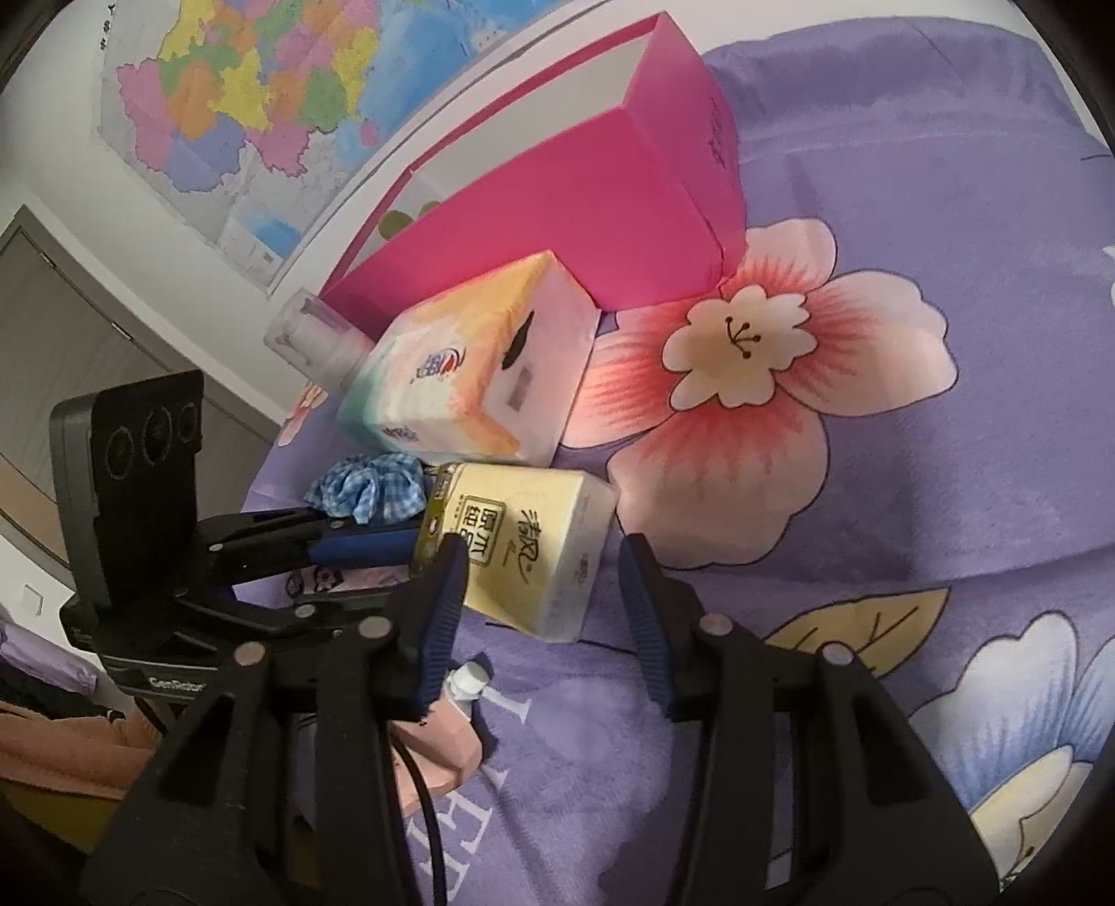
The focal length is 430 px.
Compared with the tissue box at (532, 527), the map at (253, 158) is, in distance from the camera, farther.
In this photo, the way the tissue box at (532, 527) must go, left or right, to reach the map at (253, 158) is left.
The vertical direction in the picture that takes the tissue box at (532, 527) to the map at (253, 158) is up.
